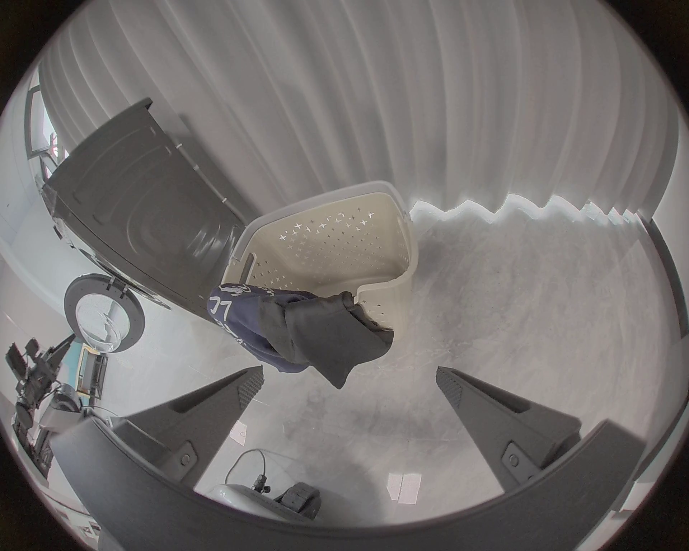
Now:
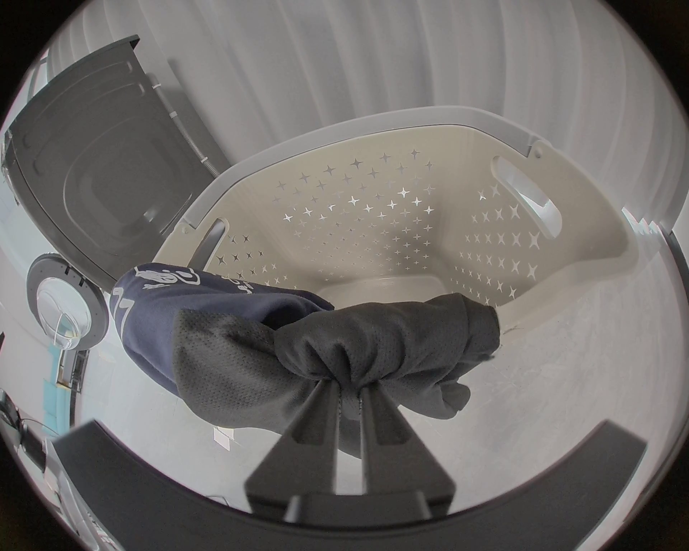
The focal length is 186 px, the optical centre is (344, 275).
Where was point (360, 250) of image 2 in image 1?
[338, 262]
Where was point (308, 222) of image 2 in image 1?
[303, 249]
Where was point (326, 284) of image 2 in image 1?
[320, 285]
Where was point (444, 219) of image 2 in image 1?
[387, 242]
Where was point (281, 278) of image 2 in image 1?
[288, 283]
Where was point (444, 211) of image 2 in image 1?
[384, 238]
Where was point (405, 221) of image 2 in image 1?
[363, 245]
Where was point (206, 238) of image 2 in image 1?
[245, 265]
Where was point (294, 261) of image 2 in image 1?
[296, 272]
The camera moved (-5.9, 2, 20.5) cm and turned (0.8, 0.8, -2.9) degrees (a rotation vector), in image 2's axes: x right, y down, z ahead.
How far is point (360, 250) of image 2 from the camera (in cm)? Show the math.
Same point in image 1: (338, 262)
Lens distortion: small
Without the rotation = (338, 262) rotated by (-0.8, -0.8, 2.9) degrees = (336, 264)
Shift in x = 336 − 360 = -24 px
Pixels from centre = 336 − 344 = -8 px
Depth = (focal length × move right − pixels from centre × move ahead) ÷ shift = (186 × (-5.9) − (-8) × 20.5) ÷ (-24) = (-1097.4 − (-164)) ÷ (-24) = -933.4 ÷ (-24) = 38.9 cm
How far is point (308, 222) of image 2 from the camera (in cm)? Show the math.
Same point in image 1: (303, 249)
Lens distortion: small
Without the rotation = (303, 249) rotated by (-0.8, -0.8, 2.9) degrees = (302, 249)
Shift in y = 249 − 222 = 27 px
Pixels from centre = 249 − 275 = -26 px
Depth = (focal length × move down − pixels from centre × move ahead) ÷ shift = (186 × 2 − (-26) × 20.5) ÷ 27 = (372 − (-533)) ÷ 27 = 905 ÷ 27 = 33.5 cm
